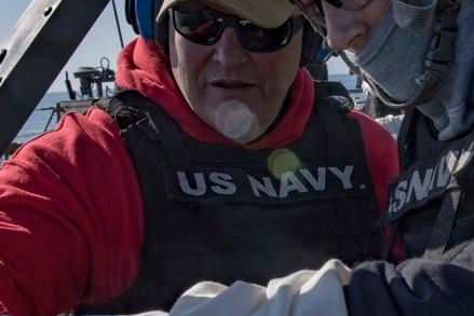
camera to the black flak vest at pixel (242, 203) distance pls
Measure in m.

About 1.34 m.

